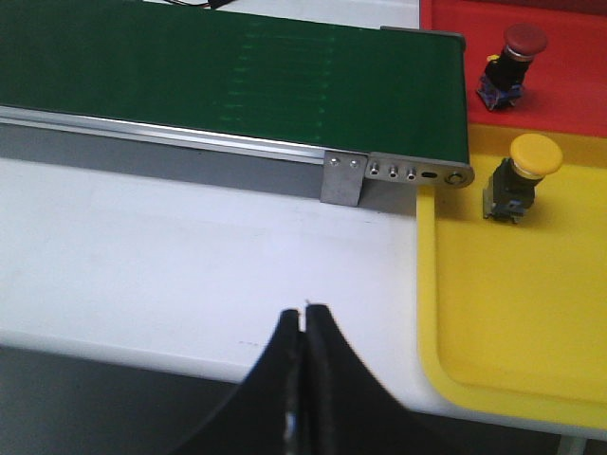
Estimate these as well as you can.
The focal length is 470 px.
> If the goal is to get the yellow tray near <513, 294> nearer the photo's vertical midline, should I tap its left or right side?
Right.
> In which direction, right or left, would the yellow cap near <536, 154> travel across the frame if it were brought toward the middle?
Left.
